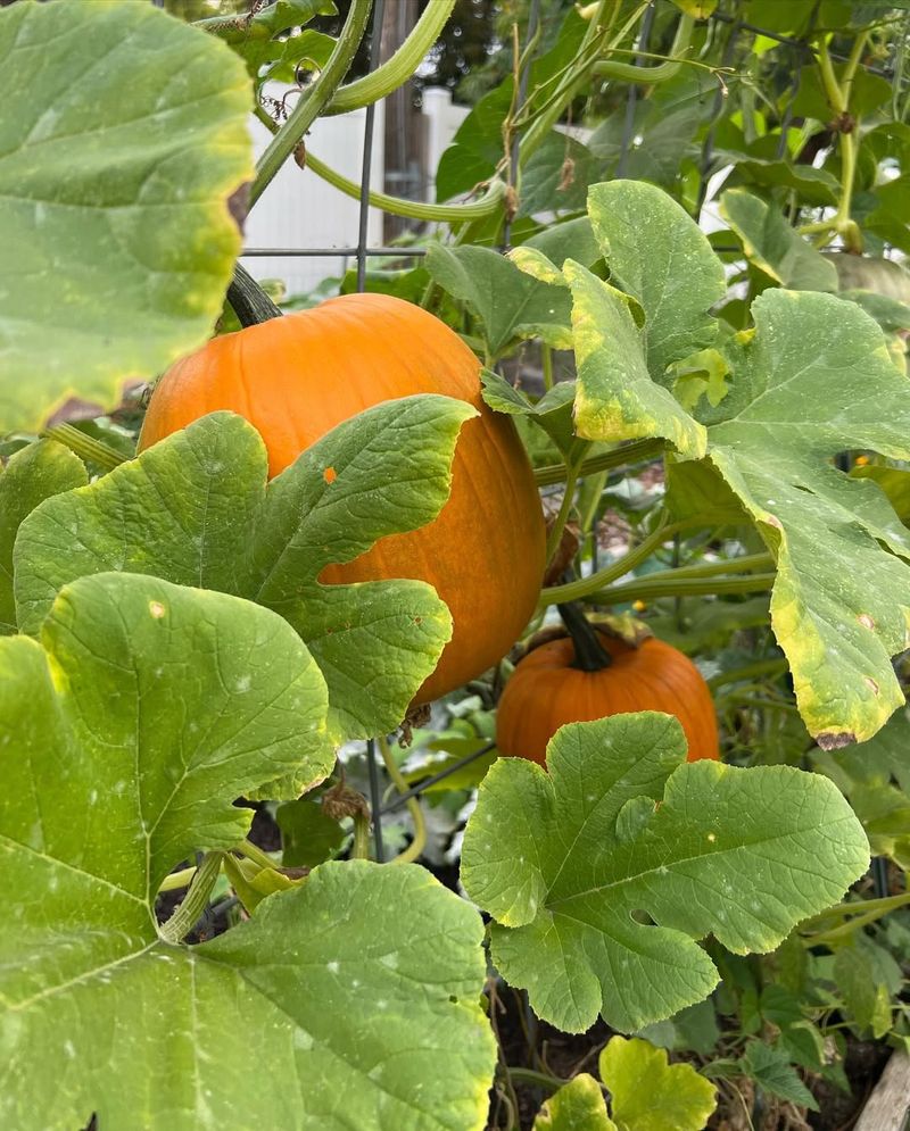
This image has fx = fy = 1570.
(1) the large green leaf located at (275,539) broader than 400 millimetres
(Y/N)
Solution: N
(2) As seen in the photo, which lies farther from the camera: the pumpkin stem located at (584,639) or the large green leaf located at (275,539)?
Solution: pumpkin stem
(3) Estimate depth: the hairy stem located at (413,206). Report lengths in millimeters.
Solution: 1131
